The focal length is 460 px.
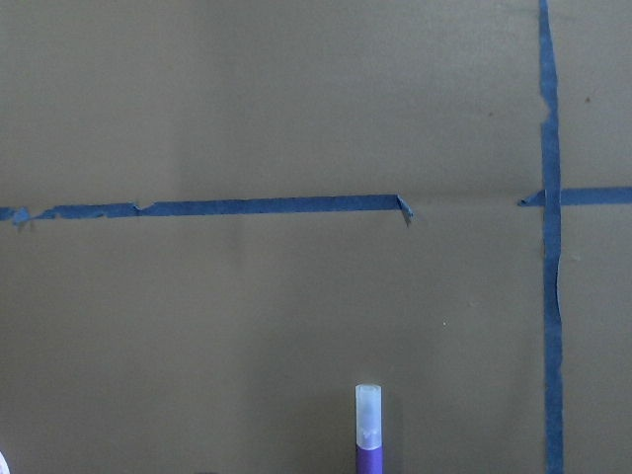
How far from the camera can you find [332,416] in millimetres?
295

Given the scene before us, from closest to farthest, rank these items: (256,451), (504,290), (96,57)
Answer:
(504,290)
(256,451)
(96,57)

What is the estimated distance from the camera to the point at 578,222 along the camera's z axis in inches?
10.63

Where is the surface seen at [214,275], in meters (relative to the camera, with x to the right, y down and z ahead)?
(-0.070, 0.027, 0.310)

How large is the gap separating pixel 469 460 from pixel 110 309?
0.849ft

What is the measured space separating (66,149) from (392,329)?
0.863 ft

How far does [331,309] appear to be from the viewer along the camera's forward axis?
296 millimetres

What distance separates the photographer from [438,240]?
284mm

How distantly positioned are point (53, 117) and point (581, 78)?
1.164ft

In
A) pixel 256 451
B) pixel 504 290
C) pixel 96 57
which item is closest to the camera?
pixel 504 290

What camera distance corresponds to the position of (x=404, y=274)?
0.288 metres

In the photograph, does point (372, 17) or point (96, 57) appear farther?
point (96, 57)

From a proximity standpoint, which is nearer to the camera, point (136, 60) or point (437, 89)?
point (437, 89)

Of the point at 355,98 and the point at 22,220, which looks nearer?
the point at 355,98

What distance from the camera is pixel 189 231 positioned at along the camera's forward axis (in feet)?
1.028

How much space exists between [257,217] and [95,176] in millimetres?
124

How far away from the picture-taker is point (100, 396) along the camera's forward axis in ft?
1.063

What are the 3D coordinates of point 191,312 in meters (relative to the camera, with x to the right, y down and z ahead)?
(-0.086, 0.053, 0.313)

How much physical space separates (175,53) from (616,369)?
0.345 meters

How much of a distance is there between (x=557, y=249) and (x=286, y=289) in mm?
168

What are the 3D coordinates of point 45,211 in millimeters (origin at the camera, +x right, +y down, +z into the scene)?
(-198, -17, 333)

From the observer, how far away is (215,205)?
31.0 centimetres

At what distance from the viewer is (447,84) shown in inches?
11.18
